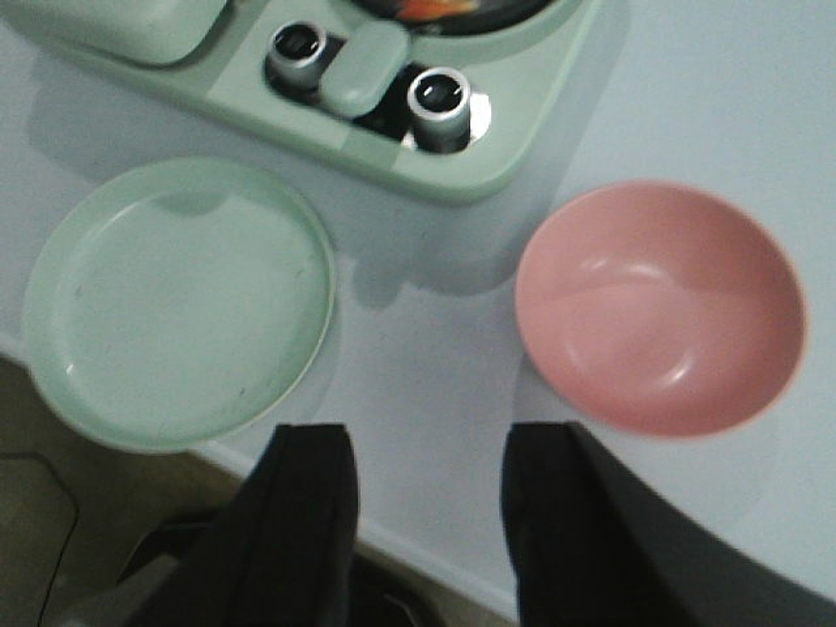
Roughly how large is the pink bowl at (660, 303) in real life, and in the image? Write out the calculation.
Physical size ≈ 14.5 cm
Edges: (516, 308), (803, 308)
Apparent size = 803 - 516 = 287 px
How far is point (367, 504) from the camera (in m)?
0.352
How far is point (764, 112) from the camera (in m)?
0.408
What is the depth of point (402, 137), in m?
0.353
